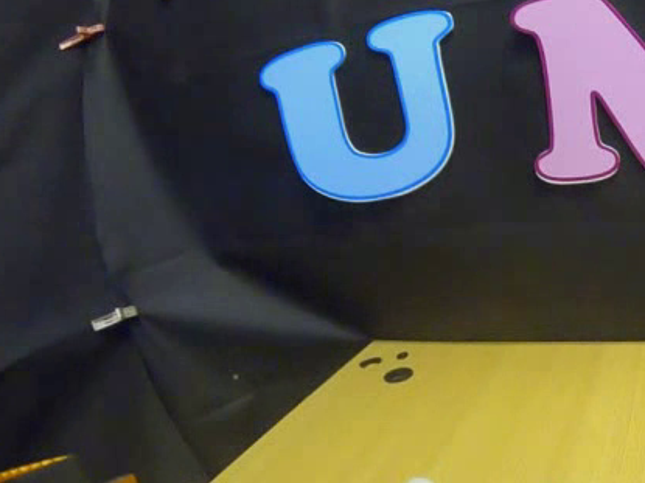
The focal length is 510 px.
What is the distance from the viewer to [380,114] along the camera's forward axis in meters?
0.724

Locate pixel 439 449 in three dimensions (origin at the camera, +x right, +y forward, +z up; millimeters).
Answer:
(137, 587, -307)

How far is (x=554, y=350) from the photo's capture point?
29.60 inches

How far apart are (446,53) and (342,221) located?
0.339 metres

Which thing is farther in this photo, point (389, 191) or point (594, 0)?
point (389, 191)

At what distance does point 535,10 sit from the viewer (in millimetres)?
546

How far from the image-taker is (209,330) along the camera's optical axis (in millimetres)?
955

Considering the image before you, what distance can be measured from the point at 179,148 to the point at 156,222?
6.37 inches

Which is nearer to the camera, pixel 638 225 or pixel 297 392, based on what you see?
pixel 638 225

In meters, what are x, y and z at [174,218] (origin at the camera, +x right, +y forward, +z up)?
(-0.305, 0.977, 0.061)

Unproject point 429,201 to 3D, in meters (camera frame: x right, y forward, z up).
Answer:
(0.158, 0.735, 0.069)

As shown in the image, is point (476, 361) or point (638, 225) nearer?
point (638, 225)

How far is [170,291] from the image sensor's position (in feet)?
3.137

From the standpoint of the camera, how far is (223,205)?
3.080 feet

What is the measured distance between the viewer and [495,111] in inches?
25.03

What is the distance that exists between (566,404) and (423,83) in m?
0.557

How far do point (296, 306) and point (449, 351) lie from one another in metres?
0.311

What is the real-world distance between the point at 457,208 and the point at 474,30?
11.74 inches

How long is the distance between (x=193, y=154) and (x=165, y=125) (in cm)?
10.6

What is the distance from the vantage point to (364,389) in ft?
2.743

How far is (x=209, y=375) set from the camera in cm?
94.9
